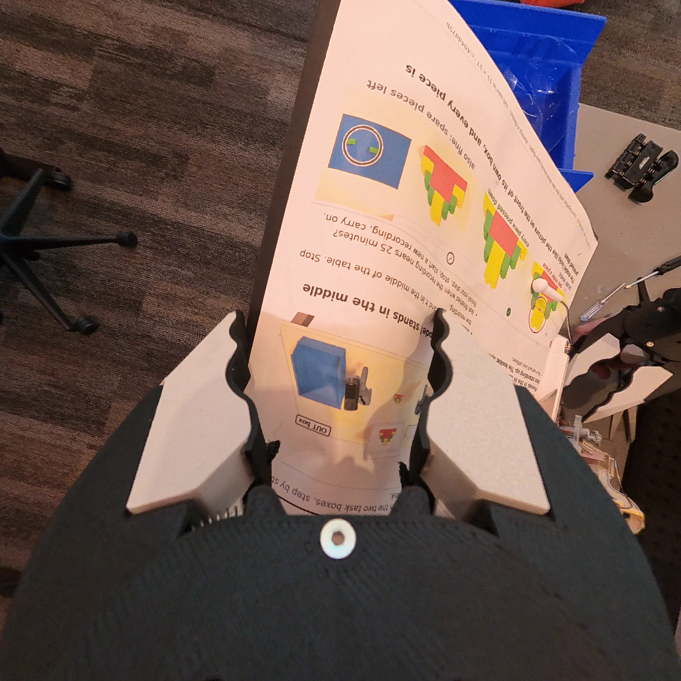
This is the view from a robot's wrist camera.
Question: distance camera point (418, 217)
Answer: 124 millimetres

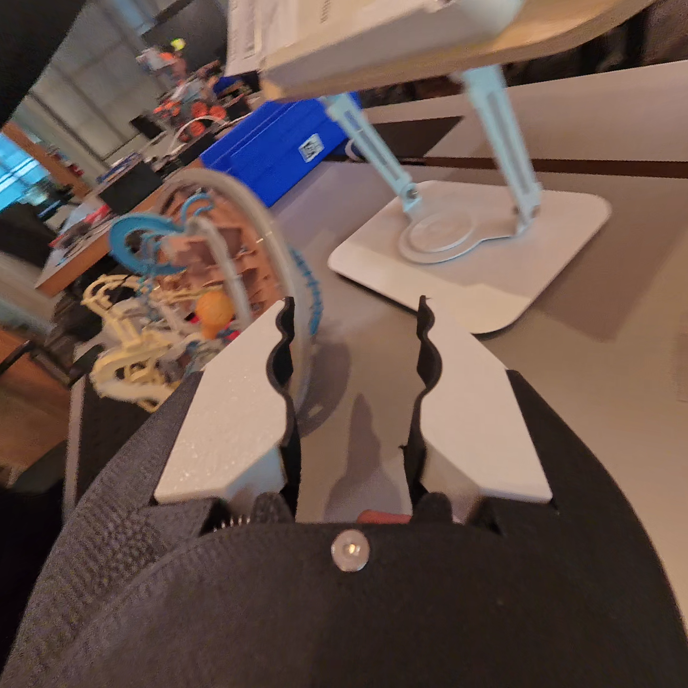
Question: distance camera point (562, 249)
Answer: 239 millimetres

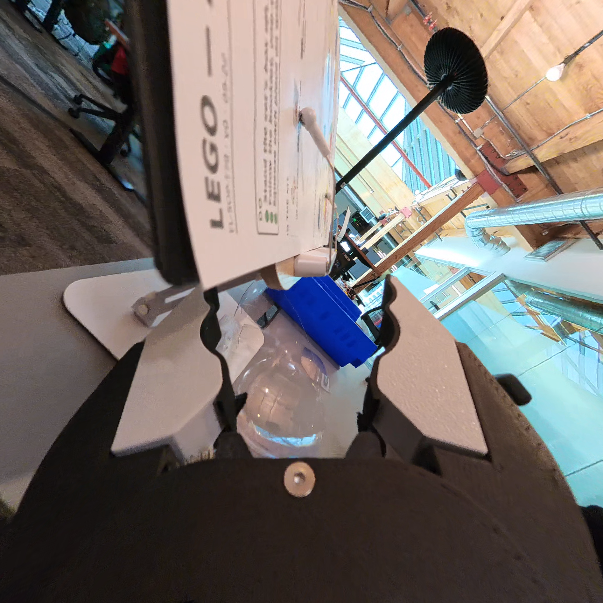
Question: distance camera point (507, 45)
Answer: 2669 millimetres

